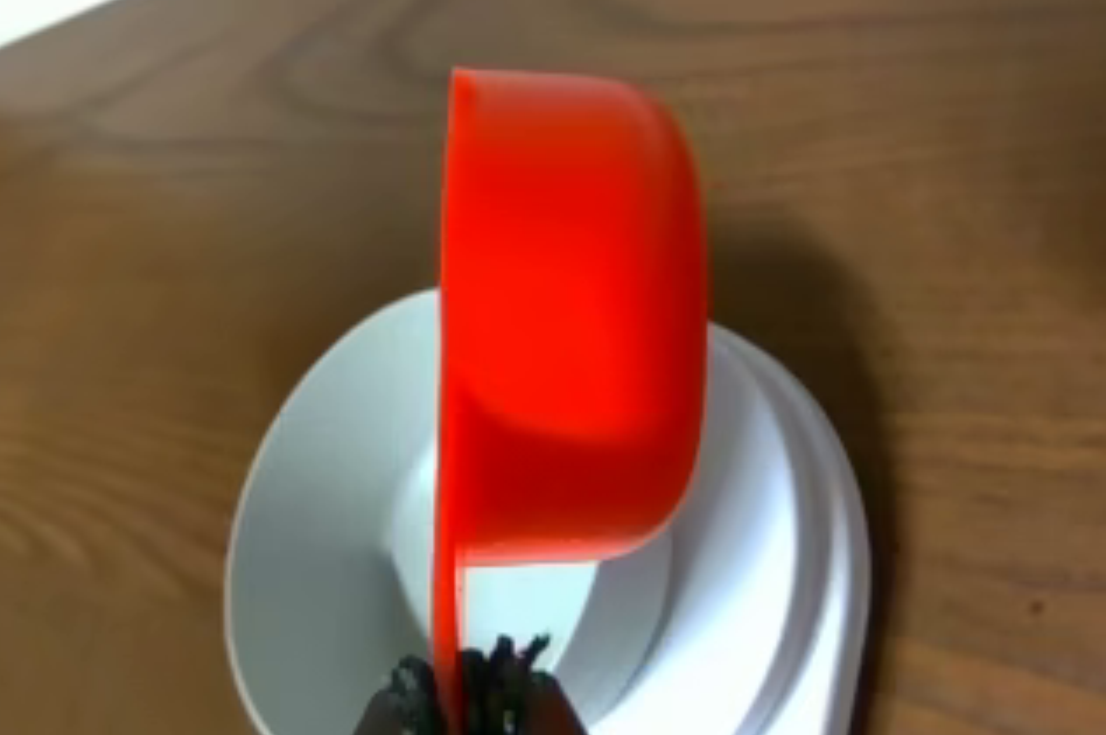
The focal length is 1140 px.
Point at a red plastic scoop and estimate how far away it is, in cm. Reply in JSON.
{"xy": [568, 190], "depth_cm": 10.2}
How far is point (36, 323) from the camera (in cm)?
64.5
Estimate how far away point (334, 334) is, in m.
0.45
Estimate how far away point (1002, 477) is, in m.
0.26
